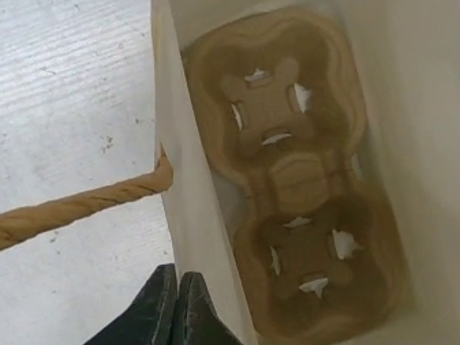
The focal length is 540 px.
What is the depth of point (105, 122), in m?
0.38
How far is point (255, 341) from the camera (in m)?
0.24
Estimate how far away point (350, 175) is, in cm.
22.1
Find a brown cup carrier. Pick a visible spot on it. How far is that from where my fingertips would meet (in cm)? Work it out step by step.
Where the fingertips would meet: pixel (179, 280), depth ≈ 14.9 cm
Brown cup carrier: pixel (275, 89), depth ≈ 22.7 cm
Forward = object depth - fingertip depth = 22.7 - 14.9 = 7.8 cm
Right of the fingertips ≈ 3.8 cm
Down from the fingertips ≈ -7.2 cm
Distance = √(forward² + right² + down²) = √(7.8² + 3.8² + (-7.2)²) = 11.3 cm
